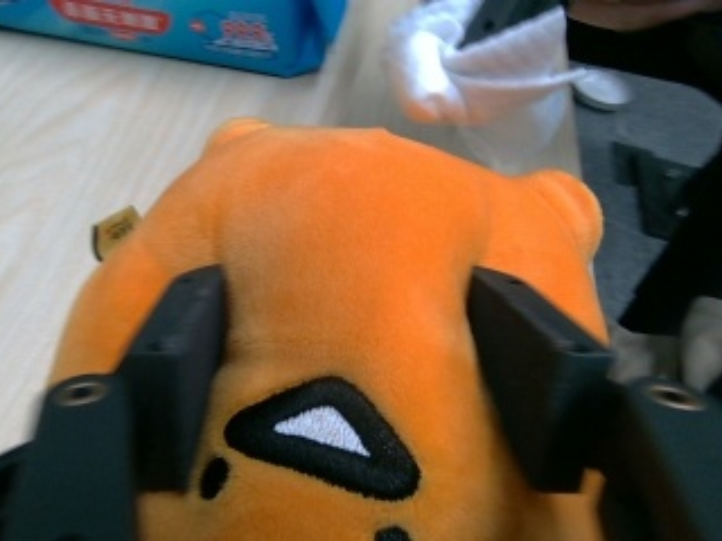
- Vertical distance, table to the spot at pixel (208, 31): 0.023 m.
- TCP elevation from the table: 0.061 m.
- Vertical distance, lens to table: 0.157 m.
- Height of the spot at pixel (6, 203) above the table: 0.000 m.
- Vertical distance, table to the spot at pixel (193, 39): 0.018 m.
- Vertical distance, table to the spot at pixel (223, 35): 0.022 m.
